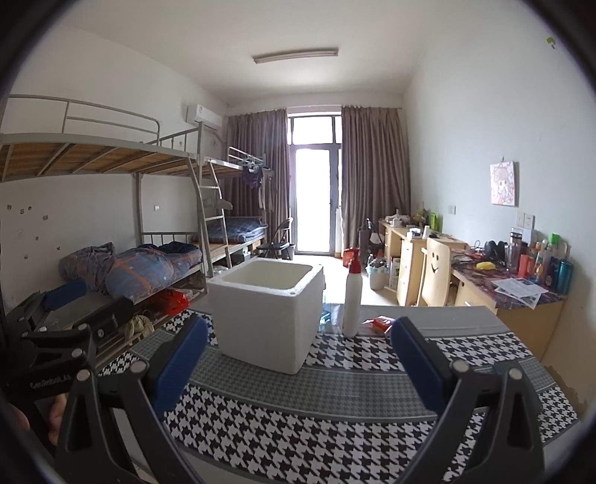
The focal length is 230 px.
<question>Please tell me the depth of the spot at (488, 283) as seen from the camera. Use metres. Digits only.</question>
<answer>0.711</answer>
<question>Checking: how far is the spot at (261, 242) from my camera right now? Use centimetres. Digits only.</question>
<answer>391.2</answer>
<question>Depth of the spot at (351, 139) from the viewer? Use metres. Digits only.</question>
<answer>3.480</answer>
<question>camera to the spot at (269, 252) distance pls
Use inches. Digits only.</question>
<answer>142.6</answer>
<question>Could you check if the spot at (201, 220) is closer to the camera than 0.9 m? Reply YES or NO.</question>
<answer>NO</answer>
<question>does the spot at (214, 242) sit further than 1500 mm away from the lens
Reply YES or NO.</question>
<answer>YES</answer>
